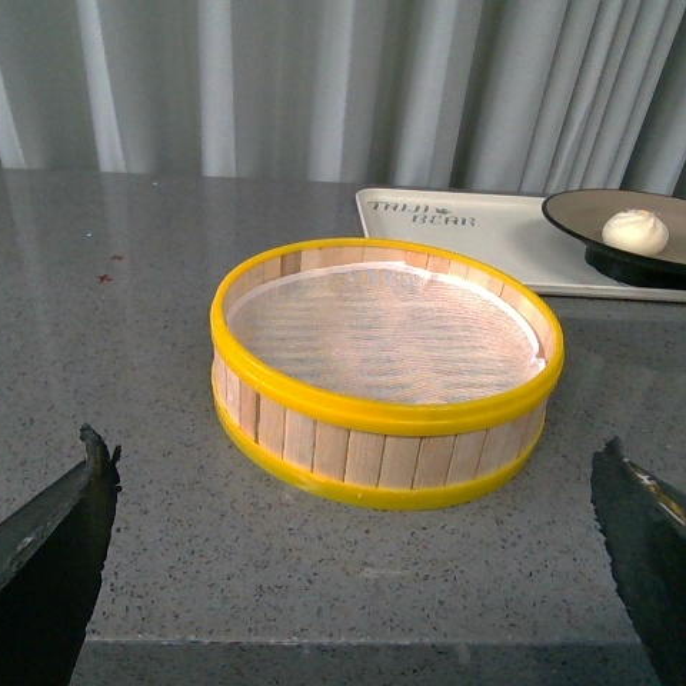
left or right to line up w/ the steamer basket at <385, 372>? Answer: Should be right.
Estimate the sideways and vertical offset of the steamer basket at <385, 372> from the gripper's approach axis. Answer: Go 47 millimetres to the right and 125 millimetres down.
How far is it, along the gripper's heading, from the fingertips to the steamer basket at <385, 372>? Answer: Around 233 millimetres to go.
